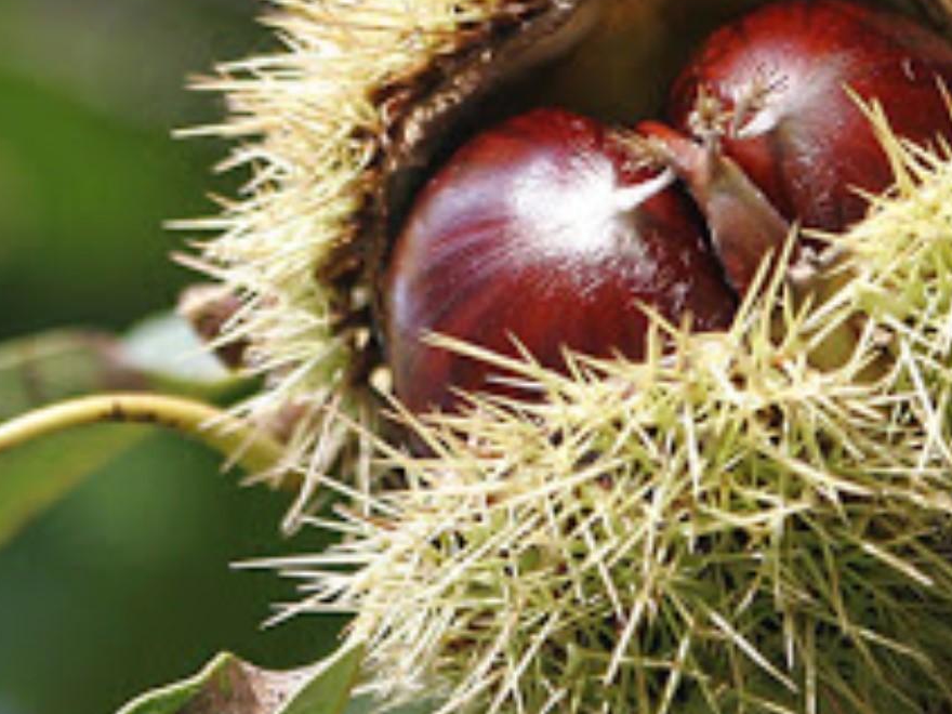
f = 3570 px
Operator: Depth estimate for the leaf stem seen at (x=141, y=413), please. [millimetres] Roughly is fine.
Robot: 307 mm
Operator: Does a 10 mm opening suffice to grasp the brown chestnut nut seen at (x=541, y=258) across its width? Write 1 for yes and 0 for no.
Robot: 0
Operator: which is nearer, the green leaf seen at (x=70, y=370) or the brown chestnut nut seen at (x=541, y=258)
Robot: the brown chestnut nut
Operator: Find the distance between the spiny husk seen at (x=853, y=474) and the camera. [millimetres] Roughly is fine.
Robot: 265 mm
